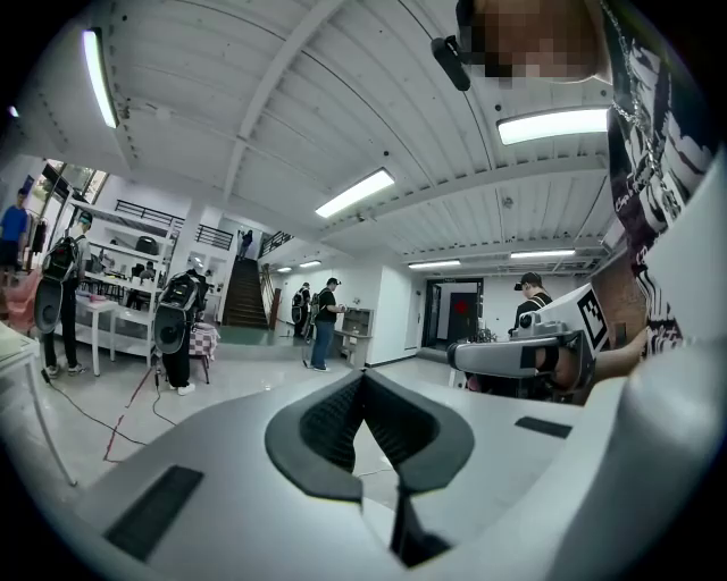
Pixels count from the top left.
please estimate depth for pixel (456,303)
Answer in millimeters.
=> Maybe 5463mm.
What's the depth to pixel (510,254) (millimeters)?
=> It's roughly 2500mm from the lens.
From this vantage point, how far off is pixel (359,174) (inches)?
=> Somewhere near 75.3in.
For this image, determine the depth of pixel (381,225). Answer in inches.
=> Maybe 122.7in.
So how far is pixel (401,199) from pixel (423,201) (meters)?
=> roughly 0.356m
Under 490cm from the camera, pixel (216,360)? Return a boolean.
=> True
